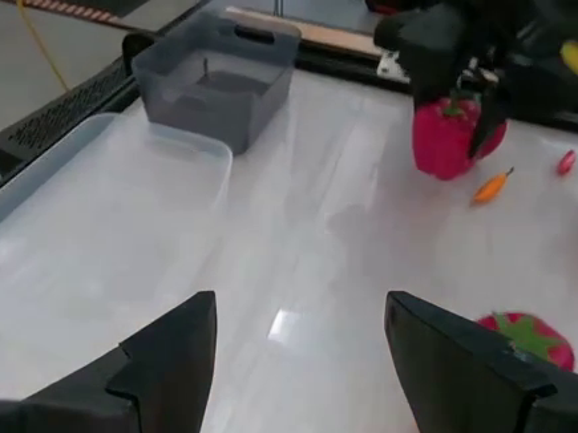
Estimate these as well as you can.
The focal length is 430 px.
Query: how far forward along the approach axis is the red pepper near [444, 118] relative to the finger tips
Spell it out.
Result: thirty-four centimetres
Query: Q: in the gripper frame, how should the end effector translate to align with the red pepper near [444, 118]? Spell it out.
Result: right: sixteen centimetres, then up: three centimetres
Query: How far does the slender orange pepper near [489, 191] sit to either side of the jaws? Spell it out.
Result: right: twenty-three centimetres
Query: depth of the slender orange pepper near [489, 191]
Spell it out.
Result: forty-five centimetres
